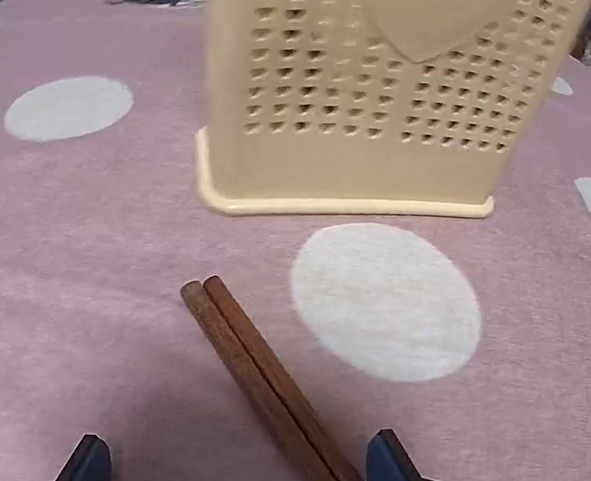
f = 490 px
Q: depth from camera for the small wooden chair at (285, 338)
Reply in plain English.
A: I'd need a view that shows the small wooden chair, and this one doesn't.
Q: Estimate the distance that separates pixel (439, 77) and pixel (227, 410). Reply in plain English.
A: Roughly 12.7 centimeters in a straight line.
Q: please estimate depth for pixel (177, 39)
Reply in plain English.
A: 30.1 centimeters, roughly.
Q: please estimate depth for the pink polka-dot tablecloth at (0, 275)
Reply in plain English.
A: 14.8 centimeters, roughly.
